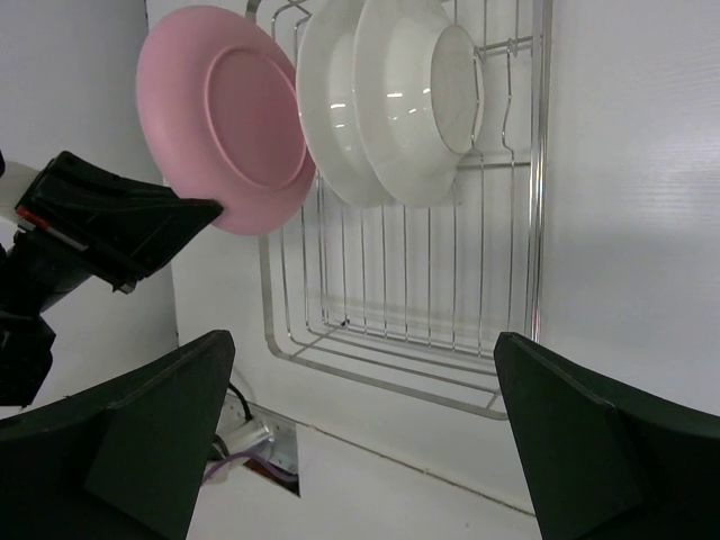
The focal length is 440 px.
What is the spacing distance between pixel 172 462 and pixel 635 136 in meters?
0.41

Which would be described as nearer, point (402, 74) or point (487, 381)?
point (402, 74)

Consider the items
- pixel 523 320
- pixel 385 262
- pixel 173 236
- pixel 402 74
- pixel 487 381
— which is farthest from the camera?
pixel 385 262

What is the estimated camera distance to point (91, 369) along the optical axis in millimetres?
865

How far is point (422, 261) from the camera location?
1.666 feet

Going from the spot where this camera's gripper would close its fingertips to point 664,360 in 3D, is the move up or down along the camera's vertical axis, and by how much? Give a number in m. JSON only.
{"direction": "down", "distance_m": 0.052}

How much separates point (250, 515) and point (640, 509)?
87.4cm

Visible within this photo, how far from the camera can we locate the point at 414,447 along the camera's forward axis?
55.8 centimetres

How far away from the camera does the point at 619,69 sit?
367 millimetres

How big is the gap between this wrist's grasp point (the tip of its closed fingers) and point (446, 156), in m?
0.24

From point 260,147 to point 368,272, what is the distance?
23.2 cm

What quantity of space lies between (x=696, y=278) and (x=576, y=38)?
227 mm

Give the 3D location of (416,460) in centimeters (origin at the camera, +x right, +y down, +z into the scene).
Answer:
(6.2, 23.5, 55.9)

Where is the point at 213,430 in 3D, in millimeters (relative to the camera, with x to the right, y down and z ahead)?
(-46, 46, 132)

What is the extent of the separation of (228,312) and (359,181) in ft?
1.49

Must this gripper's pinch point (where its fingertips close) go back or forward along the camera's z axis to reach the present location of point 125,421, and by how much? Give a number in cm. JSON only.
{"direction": "back", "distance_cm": 6.5}

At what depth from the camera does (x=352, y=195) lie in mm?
391

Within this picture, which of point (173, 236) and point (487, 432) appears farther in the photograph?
point (487, 432)

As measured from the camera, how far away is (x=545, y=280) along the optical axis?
16.91 inches

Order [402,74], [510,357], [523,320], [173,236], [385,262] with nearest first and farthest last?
[510,357] → [402,74] → [173,236] → [523,320] → [385,262]

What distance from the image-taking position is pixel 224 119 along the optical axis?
34.6 centimetres

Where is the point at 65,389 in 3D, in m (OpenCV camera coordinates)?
(-0.576, 0.218, 0.834)

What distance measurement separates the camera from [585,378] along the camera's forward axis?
98 millimetres

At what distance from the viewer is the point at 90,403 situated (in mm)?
84

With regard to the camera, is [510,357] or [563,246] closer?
[510,357]

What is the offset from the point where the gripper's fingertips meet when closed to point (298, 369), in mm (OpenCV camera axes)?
(-102, 120, 518)

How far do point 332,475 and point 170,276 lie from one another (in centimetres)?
56.1
